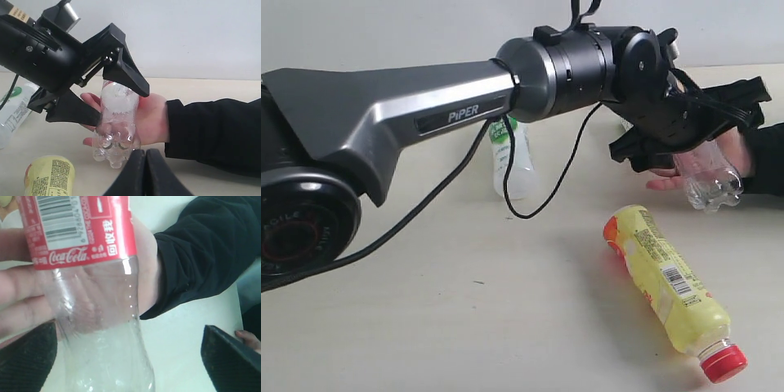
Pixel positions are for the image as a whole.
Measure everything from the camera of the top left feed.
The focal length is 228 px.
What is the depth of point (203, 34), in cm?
62.0
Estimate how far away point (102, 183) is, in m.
0.35
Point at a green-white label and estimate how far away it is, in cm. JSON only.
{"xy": [11, 111], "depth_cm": 42.7}
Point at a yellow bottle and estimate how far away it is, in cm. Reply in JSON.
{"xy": [43, 190], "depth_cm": 26.6}
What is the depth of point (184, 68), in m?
0.68
